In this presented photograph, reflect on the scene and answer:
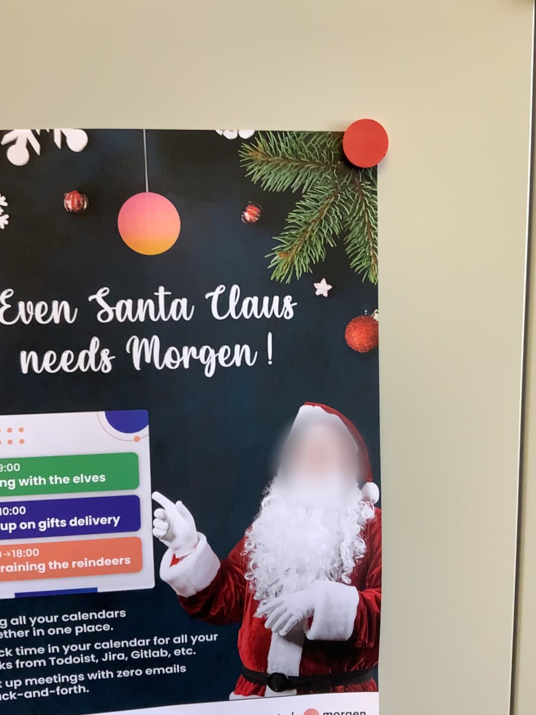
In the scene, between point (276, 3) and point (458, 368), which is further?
point (458, 368)

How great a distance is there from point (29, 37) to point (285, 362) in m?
0.25

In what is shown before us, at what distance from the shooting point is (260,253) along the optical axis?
1.43 ft

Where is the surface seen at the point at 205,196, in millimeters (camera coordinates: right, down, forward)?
(-40, -102, 427)

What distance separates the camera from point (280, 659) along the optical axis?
1.57 ft

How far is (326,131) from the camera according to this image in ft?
1.41

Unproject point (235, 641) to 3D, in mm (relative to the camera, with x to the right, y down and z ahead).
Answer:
(-22, 197, 468)

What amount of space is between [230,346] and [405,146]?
0.17m

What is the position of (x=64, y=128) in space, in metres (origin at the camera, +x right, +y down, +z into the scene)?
(-0.13, -0.14, 0.42)

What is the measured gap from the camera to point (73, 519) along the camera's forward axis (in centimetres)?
44

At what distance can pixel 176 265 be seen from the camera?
1.40ft

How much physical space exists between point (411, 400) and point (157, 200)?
0.71 feet

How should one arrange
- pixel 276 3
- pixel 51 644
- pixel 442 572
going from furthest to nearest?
pixel 442 572, pixel 51 644, pixel 276 3

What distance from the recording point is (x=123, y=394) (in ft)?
1.42

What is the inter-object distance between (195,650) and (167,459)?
0.46ft

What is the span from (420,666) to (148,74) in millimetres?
448

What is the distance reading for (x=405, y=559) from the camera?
1.58 ft

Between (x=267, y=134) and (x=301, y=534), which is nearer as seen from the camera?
(x=267, y=134)

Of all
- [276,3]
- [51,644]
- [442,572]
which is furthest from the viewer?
[442,572]

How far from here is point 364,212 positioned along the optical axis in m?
0.44

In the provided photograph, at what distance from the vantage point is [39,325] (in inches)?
16.8

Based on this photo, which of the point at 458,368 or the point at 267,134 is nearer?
the point at 267,134

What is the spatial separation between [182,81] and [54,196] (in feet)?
0.35
